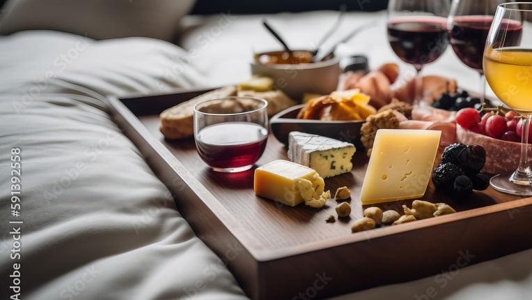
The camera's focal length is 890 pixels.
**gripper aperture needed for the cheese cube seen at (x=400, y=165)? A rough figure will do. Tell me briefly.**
Roughly 7 cm.

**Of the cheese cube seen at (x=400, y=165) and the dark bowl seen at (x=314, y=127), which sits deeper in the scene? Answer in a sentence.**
The dark bowl, it's more distant.

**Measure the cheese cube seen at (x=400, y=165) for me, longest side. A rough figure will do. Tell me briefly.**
Looks like 10 cm.

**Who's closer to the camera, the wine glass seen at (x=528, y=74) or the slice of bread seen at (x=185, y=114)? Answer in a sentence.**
The wine glass is nearer the lens.

